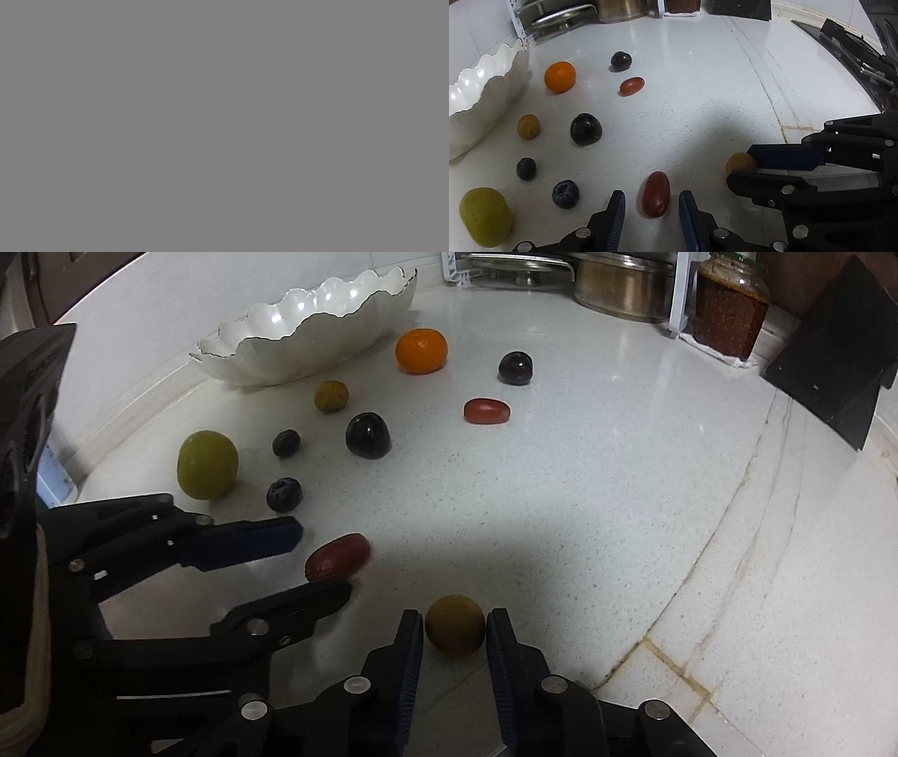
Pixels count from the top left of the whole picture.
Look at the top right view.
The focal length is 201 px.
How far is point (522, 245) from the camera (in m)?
0.062
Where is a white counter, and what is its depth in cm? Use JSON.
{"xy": [703, 106], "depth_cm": 19.6}
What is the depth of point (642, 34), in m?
0.350
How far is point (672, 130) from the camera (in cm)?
17.8
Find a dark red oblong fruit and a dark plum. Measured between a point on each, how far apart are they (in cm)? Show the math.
Dark red oblong fruit: at (656, 198), depth ≈ 12.4 cm
Dark plum: at (585, 128), depth ≈ 16.7 cm
Offset across the image ≈ 7.6 cm
Depth offset = 16.7 - 12.4 = 4.3 cm
Distance = sqrt(offset across the image^2 + depth offset^2) = sqrt(7.6^2 + 4.3^2) = 8.7 cm
